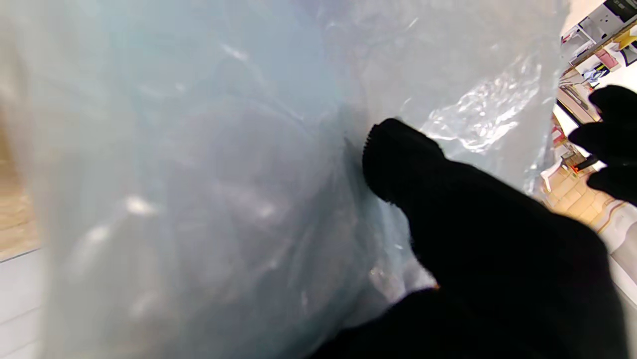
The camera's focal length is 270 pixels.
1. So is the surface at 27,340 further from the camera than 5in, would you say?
Yes.
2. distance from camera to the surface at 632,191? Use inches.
~5.1in.
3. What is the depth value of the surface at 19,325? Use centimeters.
~23.1cm.
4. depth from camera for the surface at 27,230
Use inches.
~8.5in.
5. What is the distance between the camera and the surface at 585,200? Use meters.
~0.684m.
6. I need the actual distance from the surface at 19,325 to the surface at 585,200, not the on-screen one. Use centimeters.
~105.1cm.
